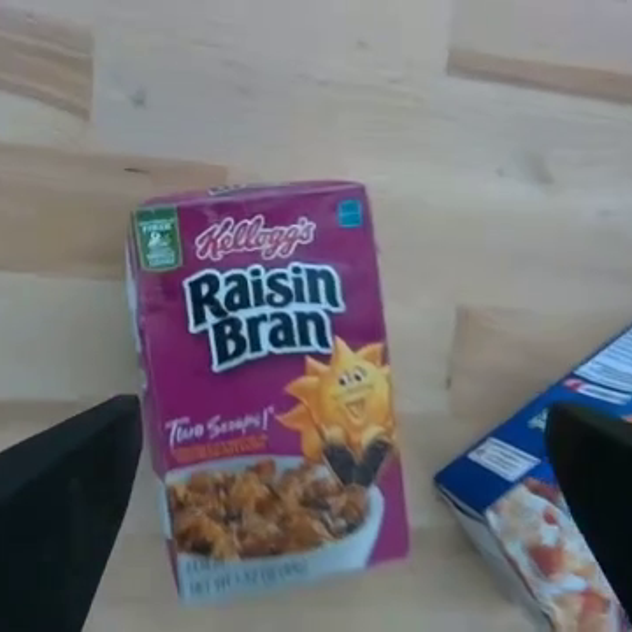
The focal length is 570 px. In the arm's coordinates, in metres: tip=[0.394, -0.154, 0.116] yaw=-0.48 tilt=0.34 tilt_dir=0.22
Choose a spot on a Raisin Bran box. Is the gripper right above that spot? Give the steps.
Raisin Bran box: pixel (264, 387)
Going straight down, the gripper lands at: (274, 359)
Error right in the image ≈ -0.003 m
Error up in the image ≈ -0.008 m
Image right, in the arm's axes = (cos(yaw), sin(yaw)) = (cos(-0.48), sin(-0.48)) = (0.887, -0.462)
Image up, in the arm's axes = (-sin(yaw), cos(yaw)) = (0.462, 0.887)
Move = error right × image right + error up × image up = -0.003 × (0.887, -0.462) + (-0.008) × (0.462, 0.887) = (-0.006, -0.006) m
New position = tip + move = (0.394, -0.154) + (-0.006, -0.006) = (0.388, -0.160) m
Distance to move = √((-0.006)² + (-0.006)²) = 0.008 m
Lined up (within 0.02 m)? 0.008 < 0.02, so yes
